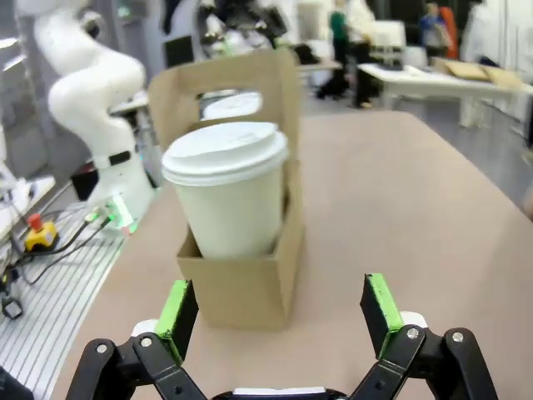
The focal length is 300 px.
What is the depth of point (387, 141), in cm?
61.1
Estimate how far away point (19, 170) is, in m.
2.56
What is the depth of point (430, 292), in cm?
26.7
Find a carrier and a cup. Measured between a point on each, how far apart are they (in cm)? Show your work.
Carrier: pixel (246, 287), depth ≈ 23.7 cm
Cup: pixel (226, 196), depth ≈ 18.8 cm
Gap in the image plane ≈ 7.2 cm
Depth gap = 23.7 - 18.8 = 4.9 cm
Straight-line distance = √(gap in the image plane² + depth gap²) = √(7.2² + 4.9²) = 8.7 cm
